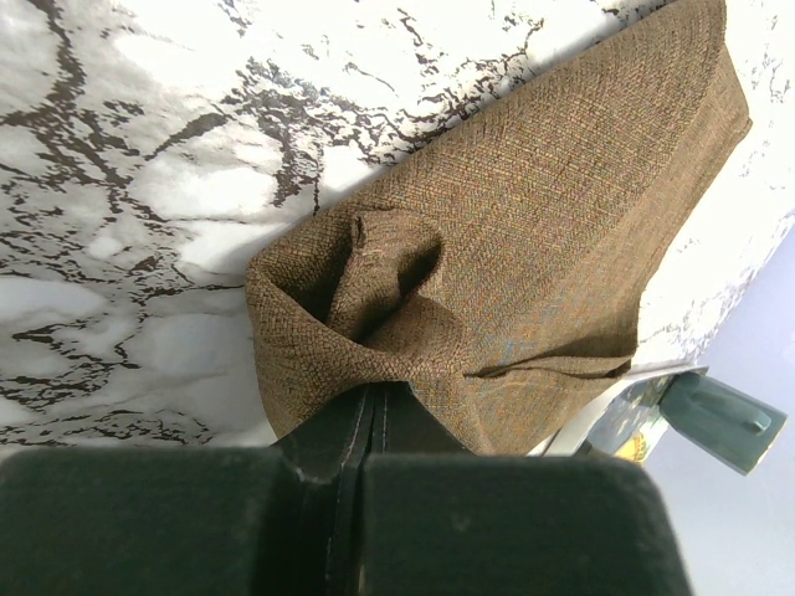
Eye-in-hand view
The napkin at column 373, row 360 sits 0.037 meters from the gripper's fingertips.
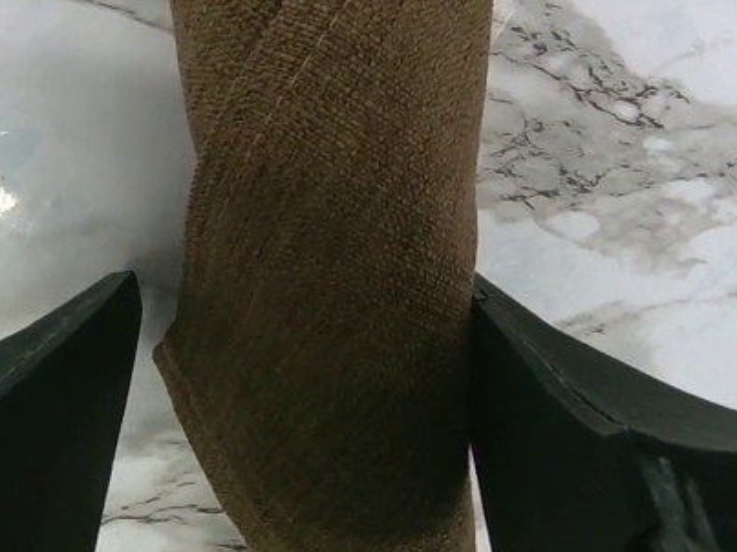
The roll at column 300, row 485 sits 0.040 meters from the gripper's fingertips.
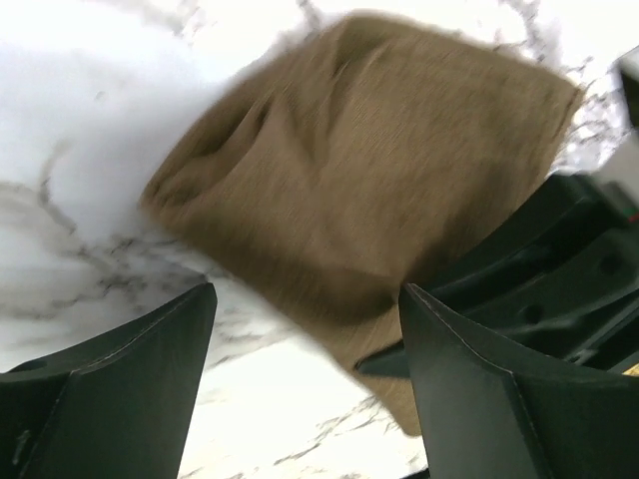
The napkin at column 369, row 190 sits 0.054 meters from the gripper's fingertips.
